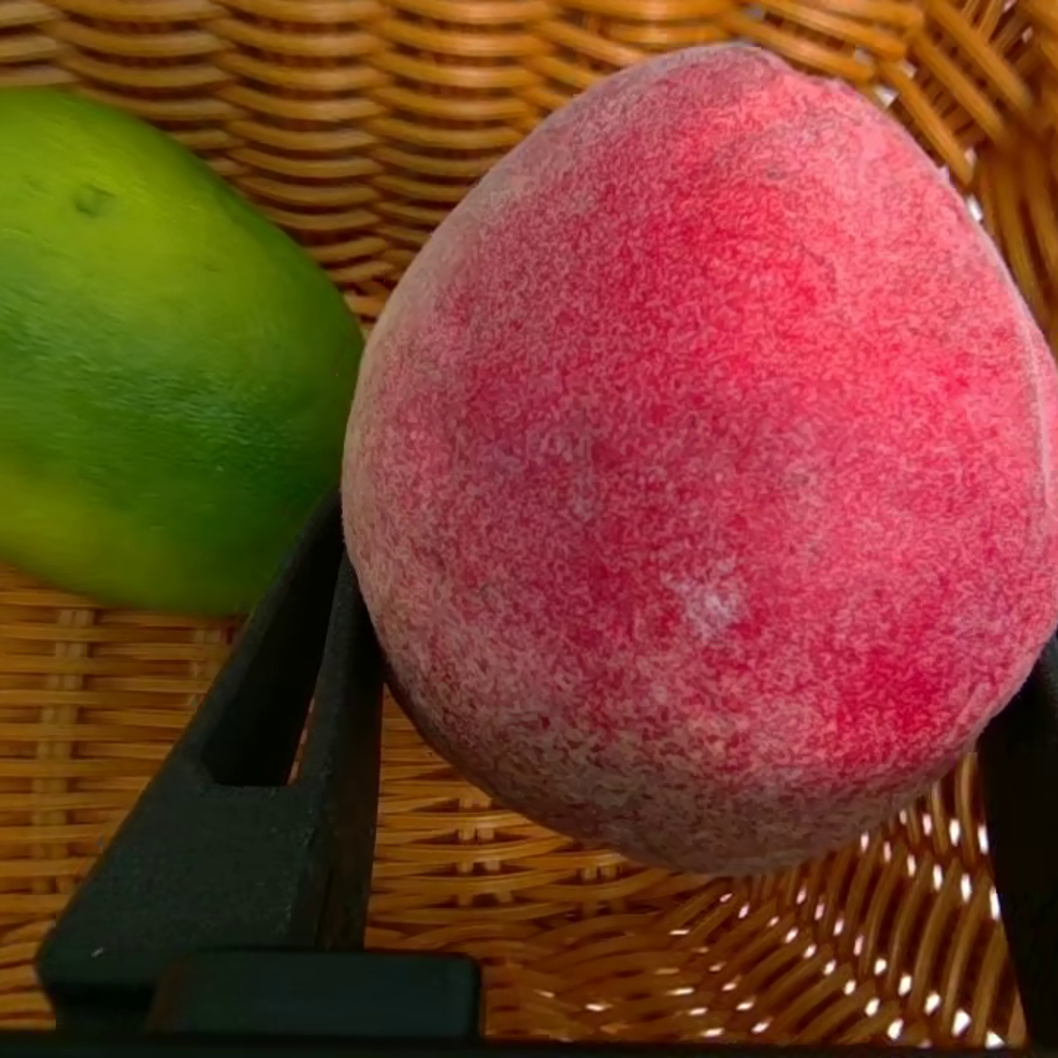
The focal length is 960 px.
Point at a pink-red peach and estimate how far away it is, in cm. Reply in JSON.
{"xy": [713, 519], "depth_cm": 7.2}
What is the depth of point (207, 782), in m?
0.081
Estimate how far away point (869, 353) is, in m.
0.073
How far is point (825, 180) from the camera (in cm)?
7.7
